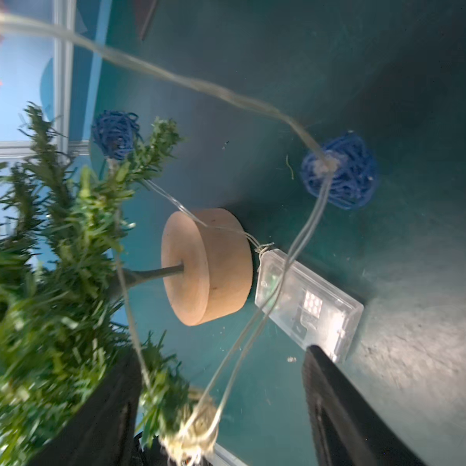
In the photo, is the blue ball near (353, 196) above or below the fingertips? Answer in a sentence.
The blue ball near (353, 196) appears above the fingertips in the photo.
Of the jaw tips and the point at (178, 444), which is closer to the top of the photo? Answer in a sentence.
The jaw tips are closer to the top edge than the point at (178, 444).
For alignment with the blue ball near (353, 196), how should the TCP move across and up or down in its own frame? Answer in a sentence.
The gripper should go 3.1 inches to the right and 1.1 inches up.
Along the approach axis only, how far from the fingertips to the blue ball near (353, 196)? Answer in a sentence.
That'd be 3.5 inches.
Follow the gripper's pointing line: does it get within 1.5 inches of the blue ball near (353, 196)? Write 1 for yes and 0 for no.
0
